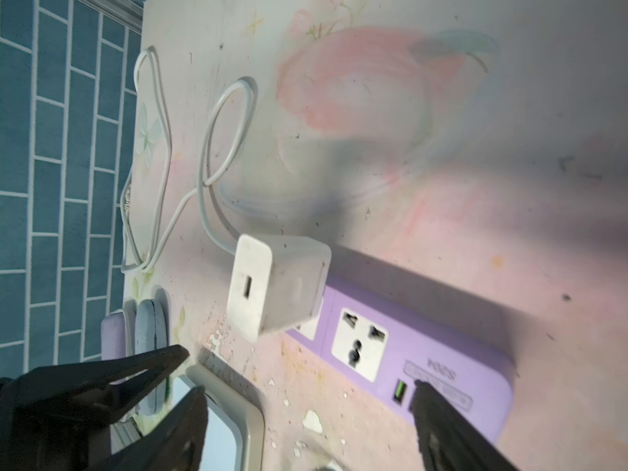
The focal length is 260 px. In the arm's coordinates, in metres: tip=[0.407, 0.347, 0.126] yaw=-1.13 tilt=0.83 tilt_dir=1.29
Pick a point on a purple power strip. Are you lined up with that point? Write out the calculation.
Purple power strip: at (429, 354)
Where the gripper would land if it went straight down: (393, 341)
Offset right in the image ≈ 0.020 m
Offset up in the image ≈ -0.004 m
Image right, in the arm's axes = (cos(yaw), sin(yaw)) = (cos(-1.13), sin(-1.13)) = (0.427, -0.904)
Image up, in the arm's axes = (-sin(yaw), cos(yaw)) = (0.904, 0.427)
Move = offset right * image right + offset up * image up = 0.020 * (0.427, -0.904) + (-0.004) * (0.904, 0.427) = (0.005, -0.020) m
Goal = tip + move = (0.407, 0.347) + (0.005, -0.020) = (0.412, 0.327) m
Distance to move = sqrt(0.005^2 + (-0.020)^2) = 0.021 m
Lined up (within 0.02 m)? 0.021 >= 0.02, so no
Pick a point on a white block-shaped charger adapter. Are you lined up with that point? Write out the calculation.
White block-shaped charger adapter: at (280, 269)
Where the gripper would land if it went straight down: (393, 341)
Offset right in the image ≈ -0.043 m
Offset up in the image ≈ 0.039 m
Image right, in the arm's axes = (cos(yaw), sin(yaw)) = (cos(-1.13), sin(-1.13)) = (0.427, -0.904)
Image up, in the arm's axes = (-sin(yaw), cos(yaw)) = (0.904, 0.427)
Move = offset right * image right + offset up * image up = -0.043 * (0.427, -0.904) + 0.039 * (0.904, 0.427) = (0.017, 0.056) m
Goal = tip + move = (0.407, 0.347) + (0.017, 0.056) = (0.424, 0.403) m
Distance to move = sqrt(0.017^2 + 0.056^2) = 0.059 m
Lined up (within 0.02 m)? 0.059 >= 0.02, so no
